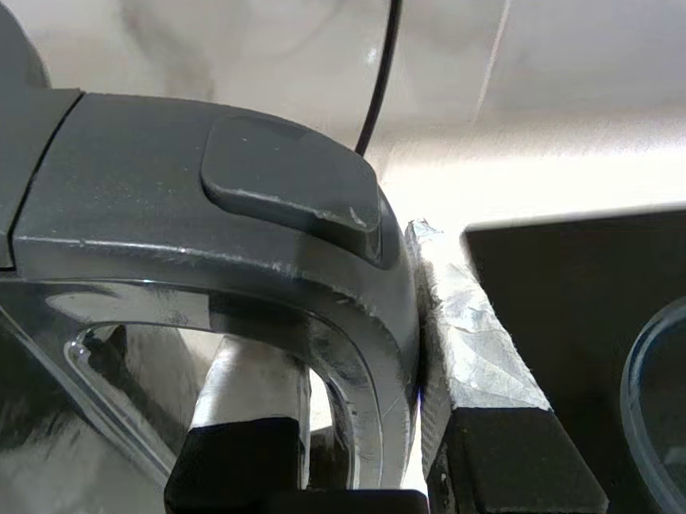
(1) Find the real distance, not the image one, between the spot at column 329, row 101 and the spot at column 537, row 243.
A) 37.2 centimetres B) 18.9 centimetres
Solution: B) 18.9 centimetres
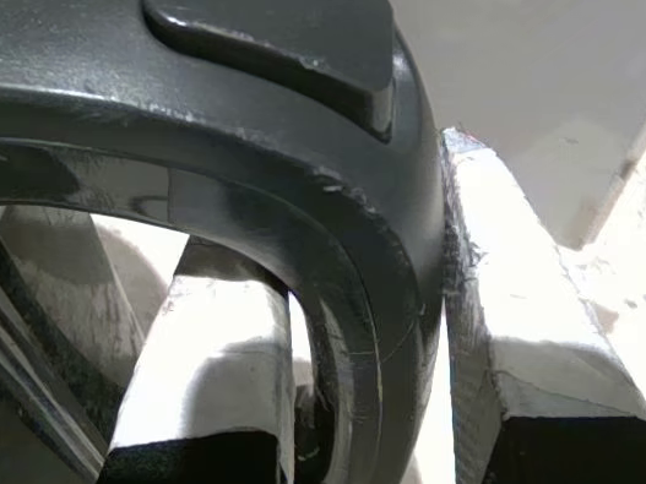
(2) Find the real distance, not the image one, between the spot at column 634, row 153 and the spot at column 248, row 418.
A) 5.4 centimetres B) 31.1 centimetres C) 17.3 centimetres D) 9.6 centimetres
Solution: C) 17.3 centimetres
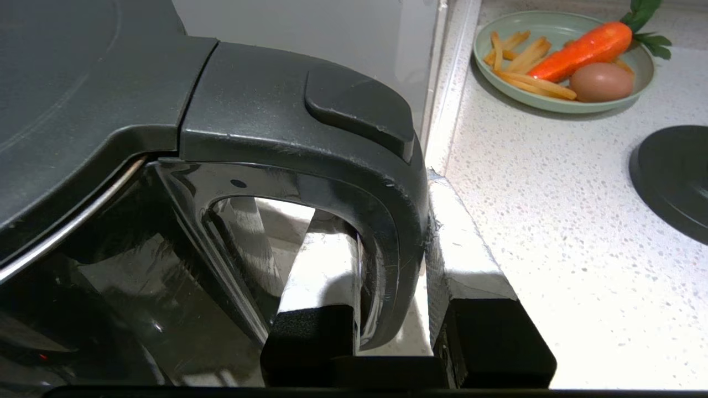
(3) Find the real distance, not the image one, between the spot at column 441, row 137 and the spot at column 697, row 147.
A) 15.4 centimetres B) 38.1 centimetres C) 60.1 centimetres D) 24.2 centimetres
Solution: D) 24.2 centimetres
